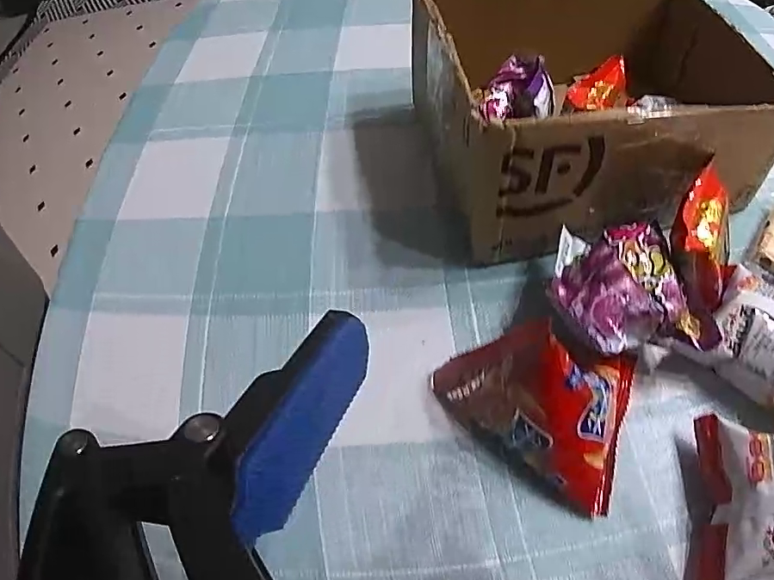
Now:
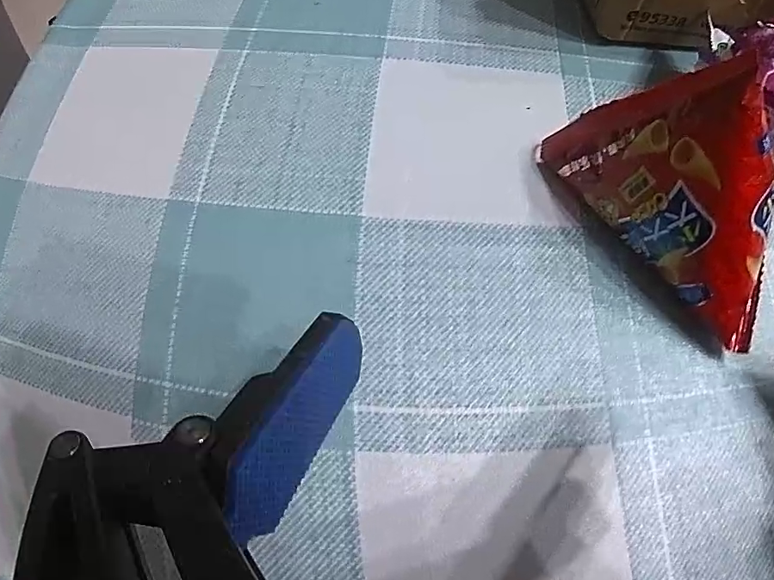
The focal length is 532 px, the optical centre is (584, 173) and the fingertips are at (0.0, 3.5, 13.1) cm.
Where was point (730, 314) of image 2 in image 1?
[586, 491]
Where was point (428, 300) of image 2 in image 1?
[365, 499]
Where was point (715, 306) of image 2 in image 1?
[571, 488]
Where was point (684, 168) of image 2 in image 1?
[518, 403]
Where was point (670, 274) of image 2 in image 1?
[535, 468]
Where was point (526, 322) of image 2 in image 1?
[435, 509]
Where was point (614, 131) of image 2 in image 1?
[473, 371]
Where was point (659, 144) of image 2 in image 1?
[498, 386]
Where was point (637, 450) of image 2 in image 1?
out of view
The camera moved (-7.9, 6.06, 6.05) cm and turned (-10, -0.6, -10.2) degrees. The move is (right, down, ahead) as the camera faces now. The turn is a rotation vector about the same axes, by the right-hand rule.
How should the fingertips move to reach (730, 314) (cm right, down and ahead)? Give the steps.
Same point in image 1: (586, 491)
Lens distortion: too large to triangulate
Estimated depth ≈ 19.5 cm
Right of the camera ≈ 5.6 cm
Down from the camera ≈ 5.5 cm
From the fingertips = (right, down, depth) - fingertips = (5.6, 5.5, 19.5) - (0.0, 3.5, 13.1) = (5.6, 2.0, 6.4) cm
Between the fingers? no
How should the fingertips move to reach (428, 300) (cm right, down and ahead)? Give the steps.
Same point in image 1: (365, 499)
Lens distortion: too large to triangulate
Estimated depth ≈ 18.6 cm
Right of the camera ≈ -5.7 cm
Down from the camera ≈ 4.7 cm
From the fingertips = (right, down, depth) - fingertips = (-5.7, 4.7, 18.6) - (0.0, 3.5, 13.1) = (-5.7, 1.2, 5.5) cm
Between the fingers? no
